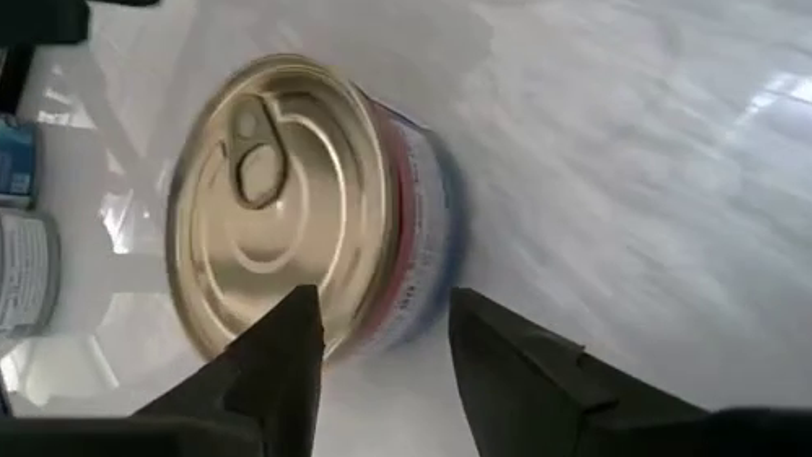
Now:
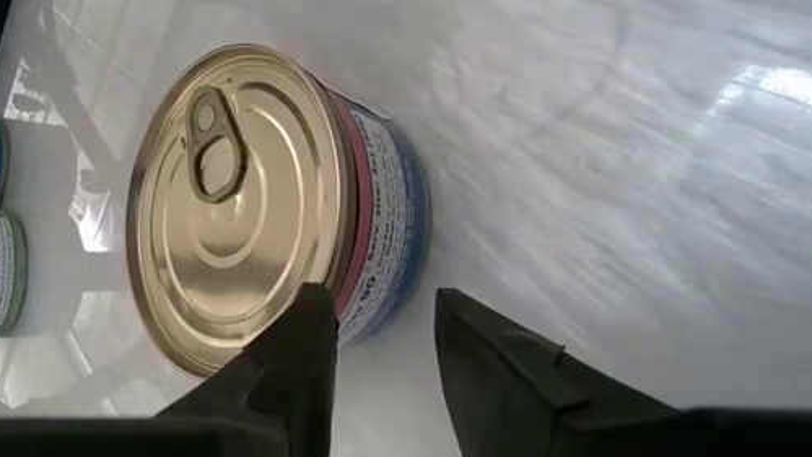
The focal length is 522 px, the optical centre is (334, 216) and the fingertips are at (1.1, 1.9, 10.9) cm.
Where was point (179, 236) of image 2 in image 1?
[218, 241]
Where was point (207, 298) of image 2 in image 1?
[246, 302]
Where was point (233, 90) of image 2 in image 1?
[275, 98]
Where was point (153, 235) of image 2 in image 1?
[192, 238]
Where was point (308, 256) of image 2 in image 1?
[350, 264]
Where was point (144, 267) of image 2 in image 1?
[182, 270]
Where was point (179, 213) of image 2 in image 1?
[219, 218]
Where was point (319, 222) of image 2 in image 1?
[362, 232]
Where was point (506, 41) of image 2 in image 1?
[549, 54]
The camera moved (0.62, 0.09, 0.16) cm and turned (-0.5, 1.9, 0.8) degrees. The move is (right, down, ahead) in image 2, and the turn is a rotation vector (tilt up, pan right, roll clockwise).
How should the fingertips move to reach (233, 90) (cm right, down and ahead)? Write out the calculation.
In image 1: (275, 98)
Lens distortion: small
With the camera's turn undone = (275, 98) rotated by (0.5, -1.9, -0.8) degrees = (256, 94)
Shift in x = 256 - 233 = 23 px
Pixels from centre = 256 - 334 = -78 px
Depth = (focal length * move right - pixels from centre * move ahead) / shift = (522 * 0.62 - (-78) * 0.16) / 23 = (323.64 - (-12.48)) / 23 = 336.12 / 23 = 14.6 cm
Right of the camera = (x - centre x) * depth / focal length = (233 - 334) * 14.6 / 522 = -2.8 cm
Down from the camera = (y - centre y) * depth / focal length = (90 - 216) * 14.6 / 522 = -3.5 cm
Offset = (right, down, depth) - fingertips = (-2.8, -3.5, 14.6) - (1.1, 1.9, 10.9) = (-3.9, -5.4, 3.7) cm
Between the fingers? no
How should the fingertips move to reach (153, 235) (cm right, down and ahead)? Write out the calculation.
In image 1: (192, 238)
Lens distortion: small
With the camera's turn undone = (192, 238) rotated by (0.5, -1.9, -0.8) degrees = (174, 236)
Shift in x = 174 - 153 = 21 px
Pixels from centre = 174 - 334 = -160 px
Depth = (focal length * move right - pixels from centre * move ahead) / shift = (522 * 0.62 - (-160) * 0.16) / 21 = (323.64 - (-25.6)) / 21 = 349.24 / 21 = 16.6 cm
Right of the camera = (x - centre x) * depth / focal length = (153 - 334) * 16.6 / 522 = -5.8 cm
Down from the camera = (y - centre y) * depth / focal length = (235 - 216) * 16.6 / 522 = 0.6 cm
Offset = (right, down, depth) - fingertips = (-5.8, 0.6, 16.6) - (1.1, 1.9, 10.9) = (-6.9, -1.3, 5.7) cm
Between the fingers? no
